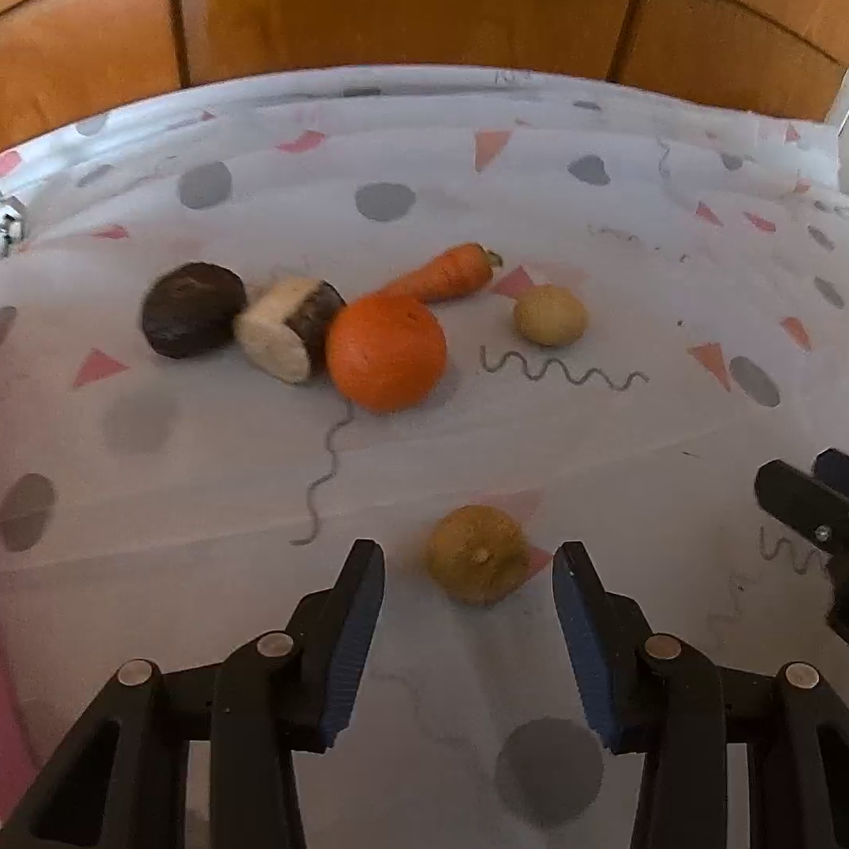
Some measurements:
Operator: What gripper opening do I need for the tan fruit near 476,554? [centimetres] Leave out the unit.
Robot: 2.7
